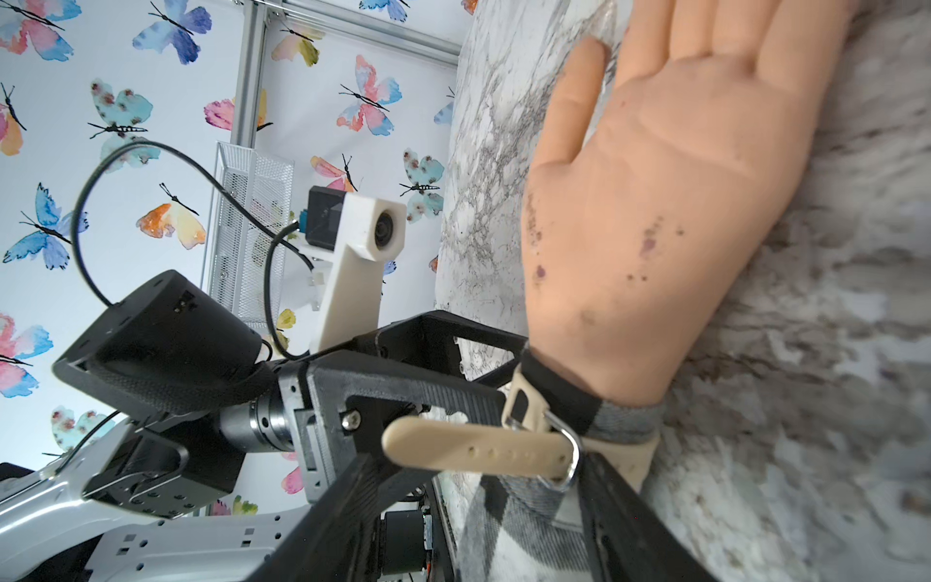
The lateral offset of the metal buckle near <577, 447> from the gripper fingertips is 3.0 centimetres right.
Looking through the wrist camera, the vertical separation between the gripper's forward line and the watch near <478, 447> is 1.8 centimetres up.
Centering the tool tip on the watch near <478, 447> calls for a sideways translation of 0.2 centimetres right.
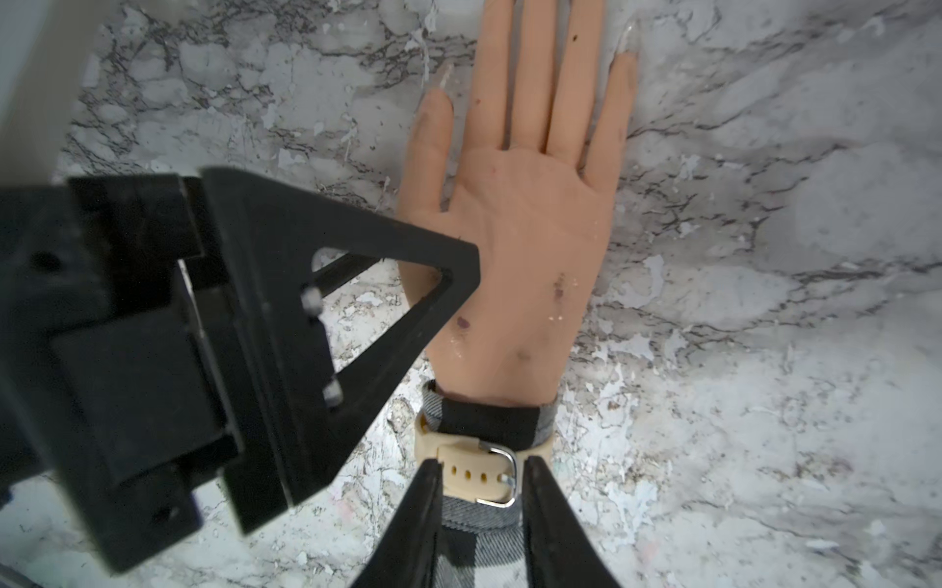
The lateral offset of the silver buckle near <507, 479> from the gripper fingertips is 1.1 centimetres right.
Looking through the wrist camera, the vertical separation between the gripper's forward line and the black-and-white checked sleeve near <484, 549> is 4.2 centimetres down.
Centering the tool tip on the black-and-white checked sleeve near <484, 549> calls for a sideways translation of 0.4 centimetres right.
